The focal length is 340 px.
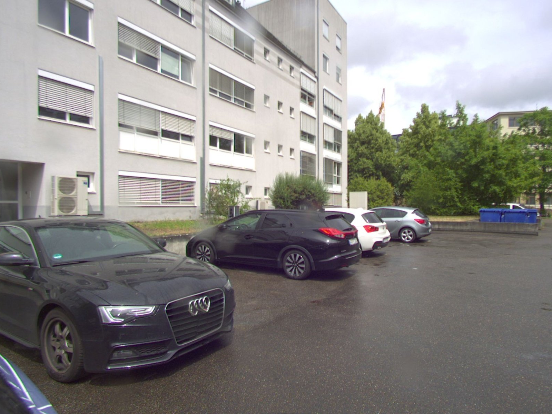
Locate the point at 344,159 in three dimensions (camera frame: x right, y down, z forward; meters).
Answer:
(7.14, -4.76, 35.34)

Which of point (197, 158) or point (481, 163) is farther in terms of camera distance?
point (481, 163)

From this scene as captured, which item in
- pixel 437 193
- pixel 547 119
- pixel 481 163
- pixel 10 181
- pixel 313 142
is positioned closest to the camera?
pixel 10 181

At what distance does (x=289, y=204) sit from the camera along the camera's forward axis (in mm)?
17871

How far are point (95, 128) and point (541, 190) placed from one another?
52.0 meters

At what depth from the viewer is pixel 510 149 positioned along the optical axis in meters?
24.2

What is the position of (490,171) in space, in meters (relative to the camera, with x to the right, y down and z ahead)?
(15.70, -2.53, 24.59)

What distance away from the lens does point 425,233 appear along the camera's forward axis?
13821 mm

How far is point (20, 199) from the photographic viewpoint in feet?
42.3

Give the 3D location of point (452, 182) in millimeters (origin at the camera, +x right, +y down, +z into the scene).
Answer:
(13336, -1783, 25485)

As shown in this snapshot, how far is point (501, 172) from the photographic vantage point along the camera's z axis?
23.8 m

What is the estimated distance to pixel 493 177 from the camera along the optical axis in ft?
81.6

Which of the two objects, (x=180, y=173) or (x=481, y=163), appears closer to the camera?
(x=180, y=173)

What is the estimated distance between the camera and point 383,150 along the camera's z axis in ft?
141

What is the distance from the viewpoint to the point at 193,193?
708 inches

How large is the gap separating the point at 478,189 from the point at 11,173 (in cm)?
2711

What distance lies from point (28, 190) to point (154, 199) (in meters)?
4.61

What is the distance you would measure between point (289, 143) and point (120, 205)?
1434 cm

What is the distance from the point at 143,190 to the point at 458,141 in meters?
26.3

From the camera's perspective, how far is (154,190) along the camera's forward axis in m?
15.8

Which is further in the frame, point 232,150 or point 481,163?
point 481,163

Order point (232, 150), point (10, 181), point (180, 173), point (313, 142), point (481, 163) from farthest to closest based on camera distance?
point (313, 142), point (481, 163), point (232, 150), point (180, 173), point (10, 181)

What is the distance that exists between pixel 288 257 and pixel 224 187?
10262 millimetres
